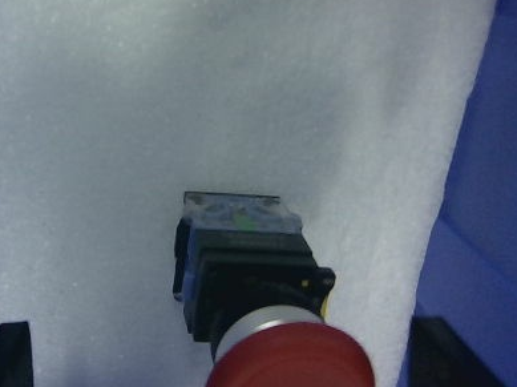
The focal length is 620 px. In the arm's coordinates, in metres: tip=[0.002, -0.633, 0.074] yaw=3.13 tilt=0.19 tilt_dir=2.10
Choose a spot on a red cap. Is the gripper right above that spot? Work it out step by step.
Red cap: at (286, 382)
Where the gripper would land: (214, 333)
Gap right in the image: about 0.011 m
Gap up in the image: about 0.009 m (measured in the arm's xy plane; from this camera angle, the point appears below the landing spot)
Image right, in the arm's axes = (cos(yaw), sin(yaw)) = (cos(3.13), sin(3.13)) = (-1.000, 0.012)
Image up, in the arm's axes = (-sin(yaw), cos(yaw)) = (-0.012, -1.000)
Move = gap right * image right + gap up * image up = 0.011 * (-1.000, 0.012) + 0.009 * (-0.012, -1.000) = (-0.011, -0.009) m
New position = tip + move = (0.002, -0.633) + (-0.011, -0.009) = (-0.009, -0.642) m
Length of the move = sqrt((-0.011)^2 + (-0.009)^2) = 0.014 m
Lined up (within 0.02 m)? 0.014 < 0.02, so yes
